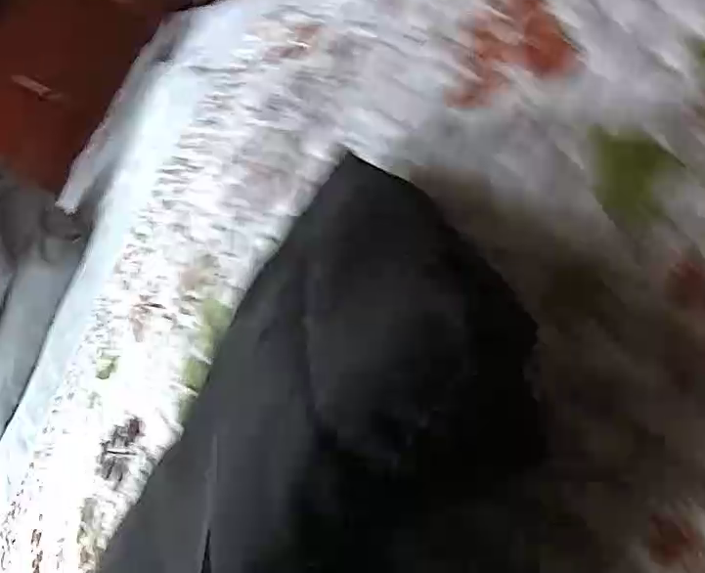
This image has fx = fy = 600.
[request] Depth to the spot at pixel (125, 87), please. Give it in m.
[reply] 1.642 m.
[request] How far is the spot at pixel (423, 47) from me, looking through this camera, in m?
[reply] 0.328 m.
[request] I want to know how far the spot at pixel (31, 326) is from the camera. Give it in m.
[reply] 0.980 m.
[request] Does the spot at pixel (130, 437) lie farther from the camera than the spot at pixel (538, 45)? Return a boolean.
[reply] True
